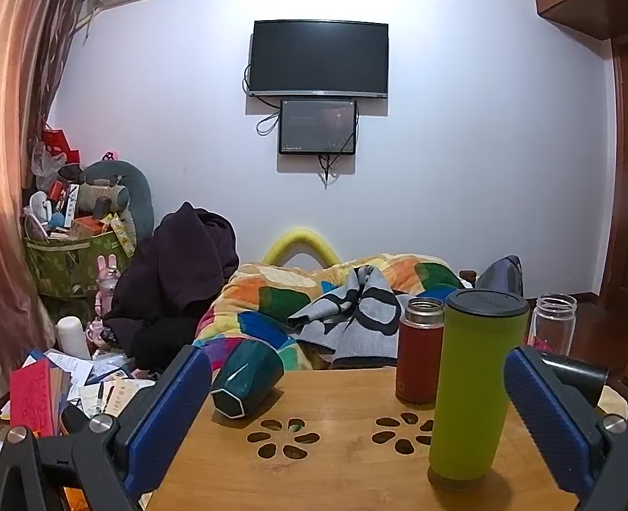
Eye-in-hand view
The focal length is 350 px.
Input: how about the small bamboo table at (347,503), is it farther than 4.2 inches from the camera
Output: yes
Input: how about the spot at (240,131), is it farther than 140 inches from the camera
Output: no
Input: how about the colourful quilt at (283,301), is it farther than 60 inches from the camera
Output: no
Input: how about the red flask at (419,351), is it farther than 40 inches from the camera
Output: no
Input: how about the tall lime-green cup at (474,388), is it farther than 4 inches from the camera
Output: yes
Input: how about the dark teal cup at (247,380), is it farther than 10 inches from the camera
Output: yes
